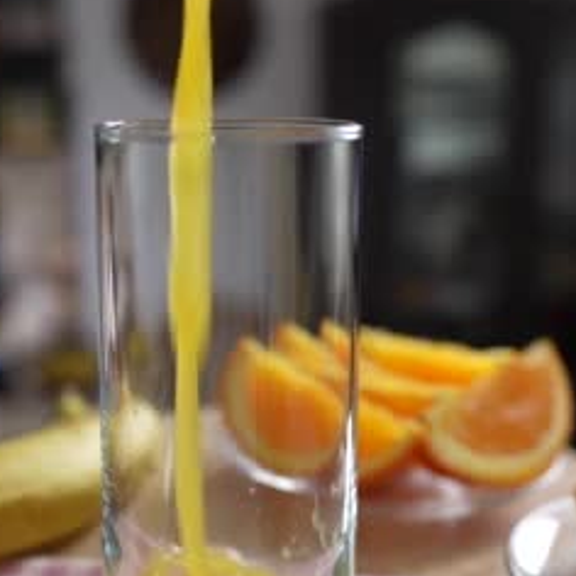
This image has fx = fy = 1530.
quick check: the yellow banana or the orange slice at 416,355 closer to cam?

the yellow banana

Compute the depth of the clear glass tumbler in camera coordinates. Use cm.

approx. 42.3 centimetres

